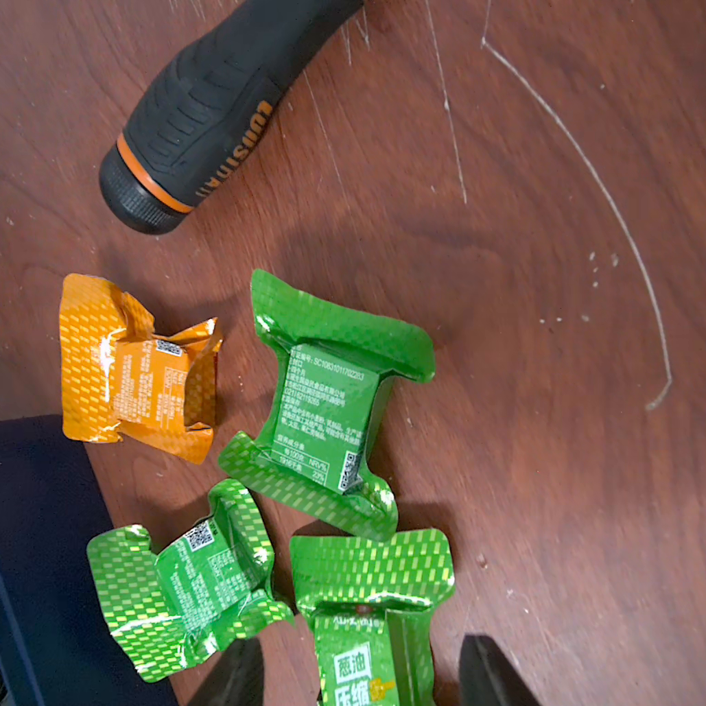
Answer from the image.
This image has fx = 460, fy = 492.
Which of the gripper's sides, left or right, faces the orange packet located at <136, 379> from the wrist camera's view?
Answer: left
Which side of the photo, bottom or top, should a crop start from so that the crinkly green foil cookie packet located at <187, 598> disappears before the orange packet located at <136, 379>?
Answer: bottom
To protect a centred gripper from the orange packet located at <136, 379>, on which side should a bumper pad go, right or left?
Answer: left
